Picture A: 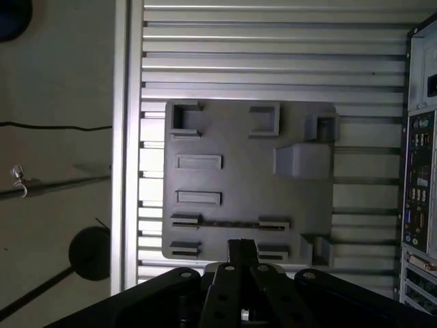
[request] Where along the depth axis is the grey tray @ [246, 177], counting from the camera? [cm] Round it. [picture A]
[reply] About 34 centimeters.
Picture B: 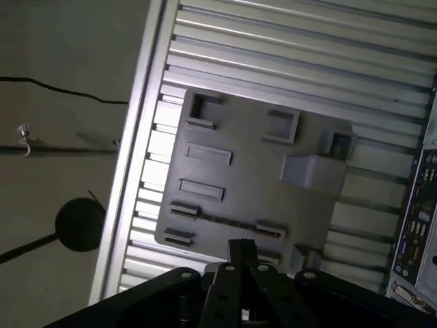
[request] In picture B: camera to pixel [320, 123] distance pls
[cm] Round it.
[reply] Estimated at 34 centimeters.
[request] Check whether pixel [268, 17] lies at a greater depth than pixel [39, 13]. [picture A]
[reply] No.
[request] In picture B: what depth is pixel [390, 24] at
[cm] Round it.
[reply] Maybe 34 centimeters.
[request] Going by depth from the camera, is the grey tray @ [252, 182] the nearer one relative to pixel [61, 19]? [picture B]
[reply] Yes.
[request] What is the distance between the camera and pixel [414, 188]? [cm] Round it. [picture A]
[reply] About 32 centimeters from the camera.
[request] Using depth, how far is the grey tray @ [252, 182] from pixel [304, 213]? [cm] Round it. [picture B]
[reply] It comes to 8 centimeters.
